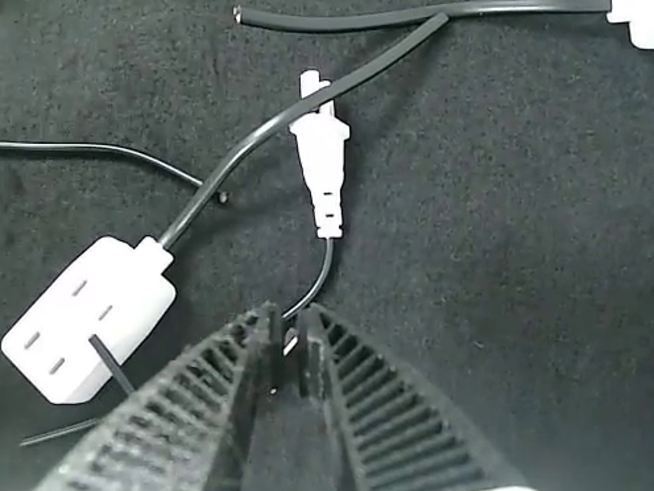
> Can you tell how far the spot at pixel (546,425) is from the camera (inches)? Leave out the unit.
7.0
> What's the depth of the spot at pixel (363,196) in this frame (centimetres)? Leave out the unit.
19.9
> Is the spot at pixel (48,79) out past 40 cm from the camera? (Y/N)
N
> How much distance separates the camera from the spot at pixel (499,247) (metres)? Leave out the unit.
0.189
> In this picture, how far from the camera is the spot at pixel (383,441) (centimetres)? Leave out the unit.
9.5
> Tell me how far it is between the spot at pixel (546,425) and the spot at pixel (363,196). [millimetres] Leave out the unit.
89
